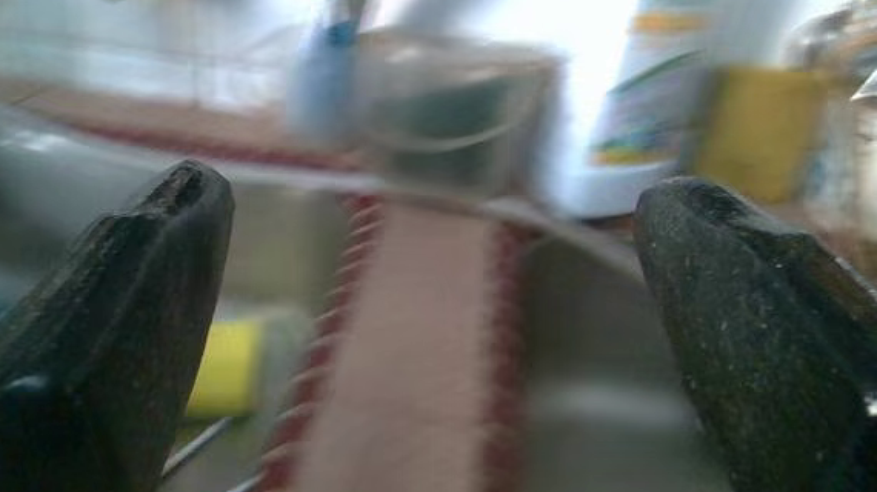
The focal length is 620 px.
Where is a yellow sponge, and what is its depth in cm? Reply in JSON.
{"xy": [228, 366], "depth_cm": 42.7}
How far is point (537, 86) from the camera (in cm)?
36.9
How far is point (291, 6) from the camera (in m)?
0.47
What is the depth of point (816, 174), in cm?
42.4
